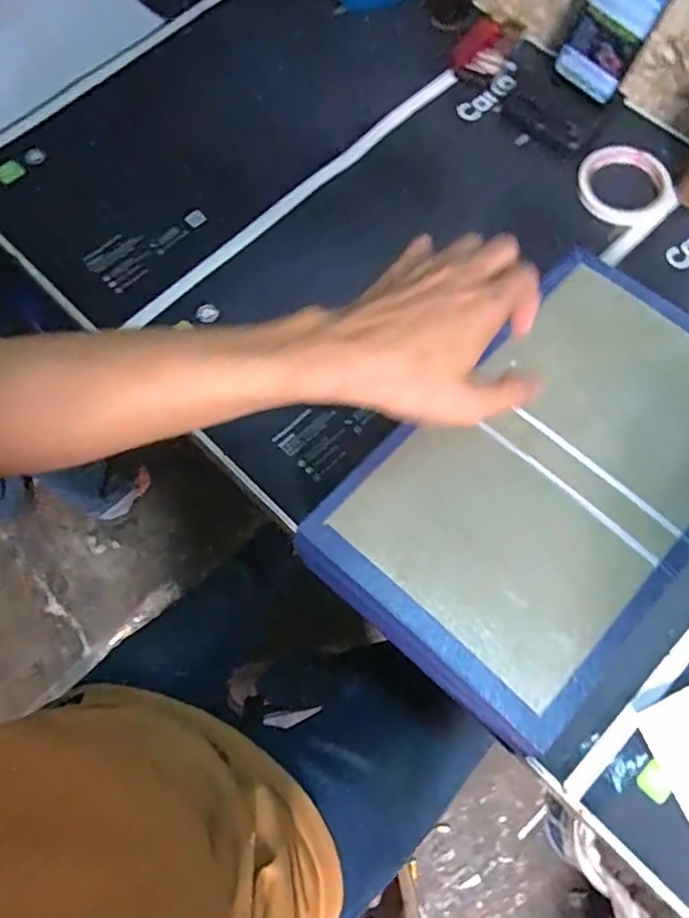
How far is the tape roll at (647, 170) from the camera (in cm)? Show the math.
Edges: (577, 186), (673, 186)
Actual span ≈ 10.4 cm
Span in pixels = 673 - 577 = 96 px
Focal length ≈ 590 px
Distance = focal length · actual span / span in pixels = 590 · 10.4 / 96 = 63.9 cm
